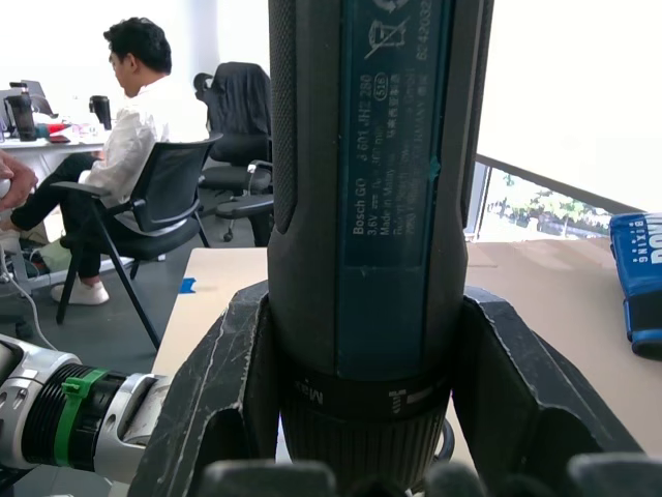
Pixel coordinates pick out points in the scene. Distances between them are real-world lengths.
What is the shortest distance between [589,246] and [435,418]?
79.7 cm

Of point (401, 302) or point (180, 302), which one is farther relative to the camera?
point (180, 302)

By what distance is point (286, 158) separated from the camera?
0.210 ft

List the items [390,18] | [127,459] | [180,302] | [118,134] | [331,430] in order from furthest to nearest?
[118,134], [180,302], [127,459], [331,430], [390,18]

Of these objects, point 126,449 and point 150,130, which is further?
point 150,130

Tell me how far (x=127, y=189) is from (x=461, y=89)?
1.589 metres

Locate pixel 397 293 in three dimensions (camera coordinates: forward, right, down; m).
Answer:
(0.066, 0.010, 0.008)

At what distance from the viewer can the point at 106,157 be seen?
1.410m

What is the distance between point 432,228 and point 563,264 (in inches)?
27.30

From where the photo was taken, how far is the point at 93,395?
0.753ft

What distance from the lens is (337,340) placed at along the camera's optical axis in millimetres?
68

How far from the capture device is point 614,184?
95.5 cm

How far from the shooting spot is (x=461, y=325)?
0.256ft

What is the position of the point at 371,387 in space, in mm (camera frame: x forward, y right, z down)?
(71, 6, 25)

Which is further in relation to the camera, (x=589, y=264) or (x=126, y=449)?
(x=589, y=264)

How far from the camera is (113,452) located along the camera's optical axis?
21.8cm

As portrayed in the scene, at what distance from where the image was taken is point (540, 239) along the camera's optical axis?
30.15 inches

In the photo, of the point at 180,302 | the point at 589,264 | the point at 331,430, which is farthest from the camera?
the point at 589,264

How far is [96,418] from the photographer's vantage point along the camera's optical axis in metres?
0.222

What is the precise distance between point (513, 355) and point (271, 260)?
0.042m

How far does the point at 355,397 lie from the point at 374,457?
0.051 ft

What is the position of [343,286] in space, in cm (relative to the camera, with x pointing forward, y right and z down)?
(6.5, 0.1, 0.6)

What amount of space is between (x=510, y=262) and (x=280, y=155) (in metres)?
0.660
